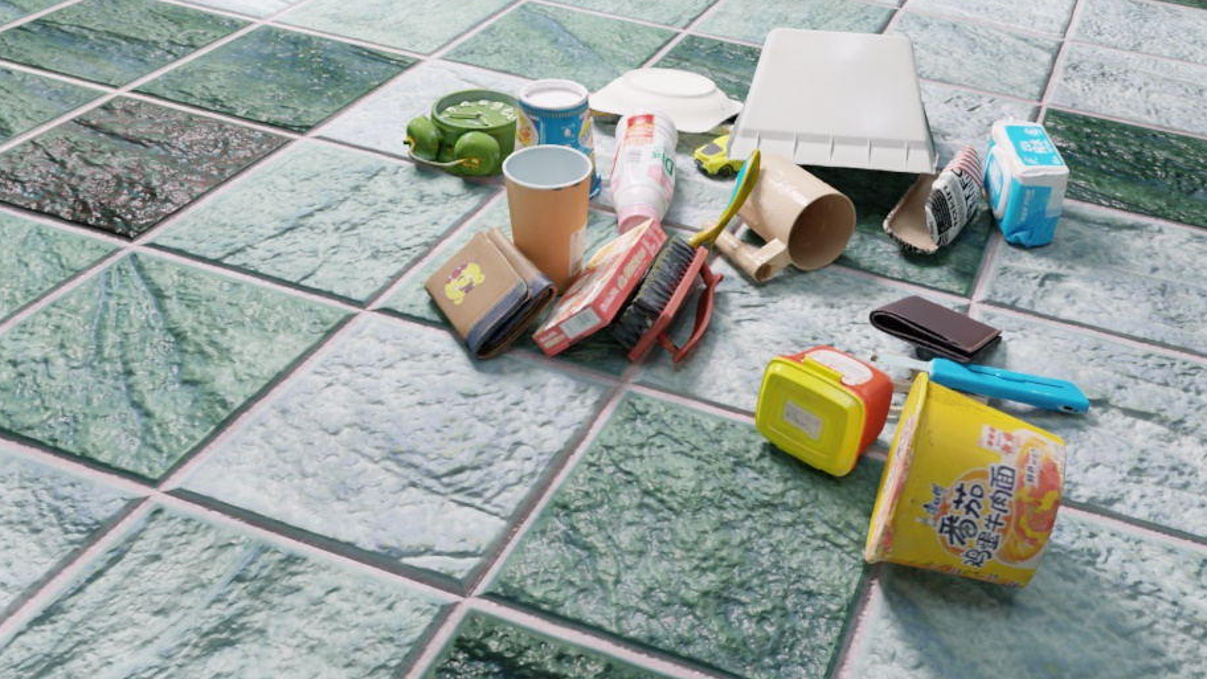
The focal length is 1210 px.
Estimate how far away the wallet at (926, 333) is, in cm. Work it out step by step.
Edge pixels: (880, 306), (984, 349)
Real size ≈ 9.9 cm
Size in pixels = √((984 − 880)² + (349 − 306)²) = 113 px
Distance from the camera = focal length × real size ÷ size in pixels = 1210 × 9.9 ÷ 113 = 106.0 cm
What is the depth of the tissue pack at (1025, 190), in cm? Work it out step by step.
Edge pixels: (1026, 121), (1027, 247)
Real size ≈ 13.4 cm
Size in pixels = √((1027 − 1026)² + (247 − 121)²) = 126 px
Distance from the camera = focal length × real size ÷ size in pixels = 1210 × 13.4 ÷ 126 = 128.7 cm
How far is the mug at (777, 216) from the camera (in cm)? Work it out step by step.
Edge pixels: (815, 176), (756, 282)
Real size ≈ 11.9 cm
Size in pixels = √((815 − 756)² + (282 − 176)²) = 121 px
Distance from the camera = focal length × real size ÷ size in pixels = 1210 × 11.9 ÷ 121 = 119.0 cm
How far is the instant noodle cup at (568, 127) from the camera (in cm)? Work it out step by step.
Edge pixels: (575, 81), (590, 196)
Real size ≈ 12.0 cm
Size in pixels = √((590 − 575)² + (196 − 81)²) = 116 px
Distance from the camera = focal length × real size ÷ size in pixels = 1210 × 12.0 ÷ 116 = 125.2 cm
